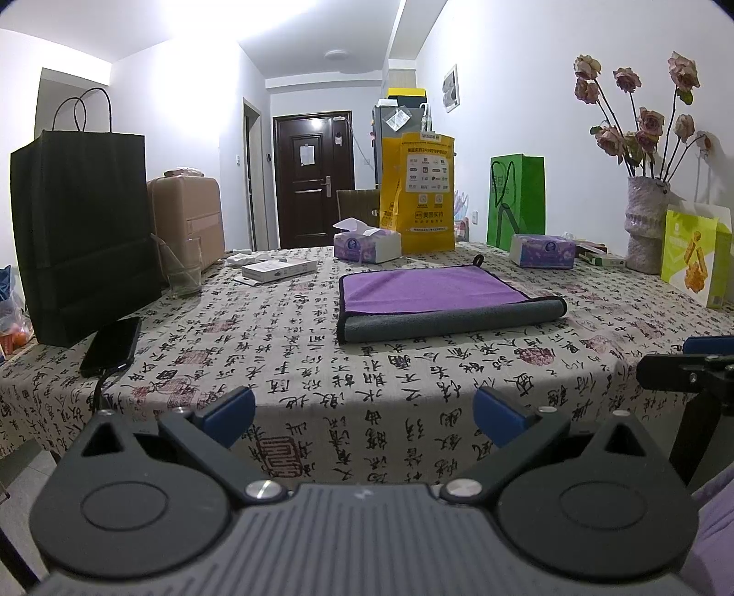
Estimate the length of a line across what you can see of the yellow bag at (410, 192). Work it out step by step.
True span: about 19.5 cm
Endpoints: (380, 193), (454, 192)
Span in pixels = sqrt((454 - 380)^2 + (193 - 192)^2) = 74 px
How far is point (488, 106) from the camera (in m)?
1.703
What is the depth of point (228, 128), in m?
2.880
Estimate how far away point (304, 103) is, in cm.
442.3
